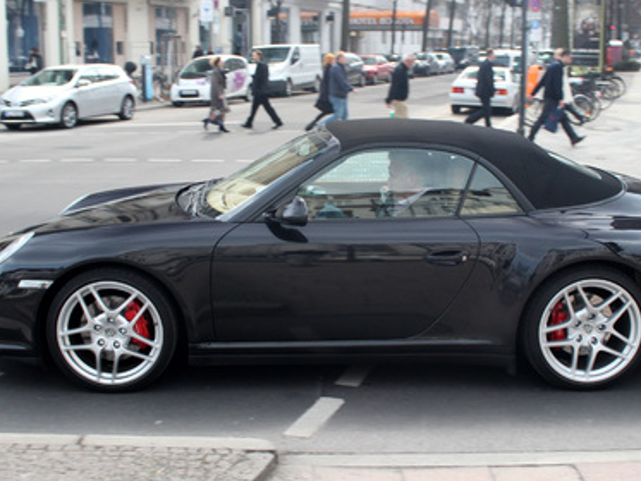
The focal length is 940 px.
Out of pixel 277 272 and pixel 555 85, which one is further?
pixel 555 85

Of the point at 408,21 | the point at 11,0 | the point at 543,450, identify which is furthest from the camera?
the point at 408,21

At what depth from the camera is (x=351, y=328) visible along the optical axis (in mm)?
4862

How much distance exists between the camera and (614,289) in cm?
490

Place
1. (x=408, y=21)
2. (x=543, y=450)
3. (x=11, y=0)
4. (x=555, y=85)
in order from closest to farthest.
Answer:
(x=543, y=450) < (x=555, y=85) < (x=11, y=0) < (x=408, y=21)

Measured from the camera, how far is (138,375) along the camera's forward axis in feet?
16.1

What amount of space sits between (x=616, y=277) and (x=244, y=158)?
11854 millimetres

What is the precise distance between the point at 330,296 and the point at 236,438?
0.96m

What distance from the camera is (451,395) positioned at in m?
4.96

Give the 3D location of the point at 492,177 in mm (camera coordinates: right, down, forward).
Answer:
(924, -337, 5041)

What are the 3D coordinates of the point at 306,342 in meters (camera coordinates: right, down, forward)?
(-0.07, 0.53, 4.89)

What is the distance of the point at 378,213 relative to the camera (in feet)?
16.2

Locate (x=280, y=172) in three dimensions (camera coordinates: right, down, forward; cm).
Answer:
(-22, -37, 517)

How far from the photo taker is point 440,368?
5397 millimetres

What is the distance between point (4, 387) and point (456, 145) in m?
2.75

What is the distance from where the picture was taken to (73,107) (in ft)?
75.7

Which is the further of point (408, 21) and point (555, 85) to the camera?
point (408, 21)

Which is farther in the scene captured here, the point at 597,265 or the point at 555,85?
the point at 555,85

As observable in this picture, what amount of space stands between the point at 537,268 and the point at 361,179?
1022 mm

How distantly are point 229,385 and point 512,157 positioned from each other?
78.1 inches

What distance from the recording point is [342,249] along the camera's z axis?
4.80 metres

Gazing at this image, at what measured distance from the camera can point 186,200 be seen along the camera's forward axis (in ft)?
18.2

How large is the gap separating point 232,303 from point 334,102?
15.1m
